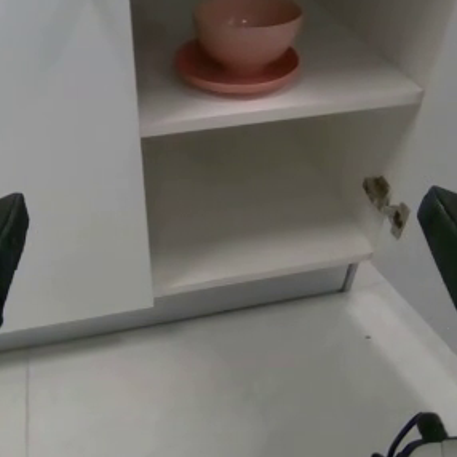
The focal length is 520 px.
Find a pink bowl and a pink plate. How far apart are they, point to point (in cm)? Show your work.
Pink bowl: pixel (232, 40), depth ≈ 63.6 cm
Pink plate: pixel (203, 74), depth ≈ 65.7 cm
Gap in the image plane ≈ 4.9 cm
Depth gap = 65.7 − 63.6 = 2.1 cm
Total distance = √(gap in the image plane² + depth gap²) = √(4.9² + 2.1²) = 5.3 cm
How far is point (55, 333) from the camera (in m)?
0.82
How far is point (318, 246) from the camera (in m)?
0.84
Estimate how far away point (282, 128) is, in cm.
104.1
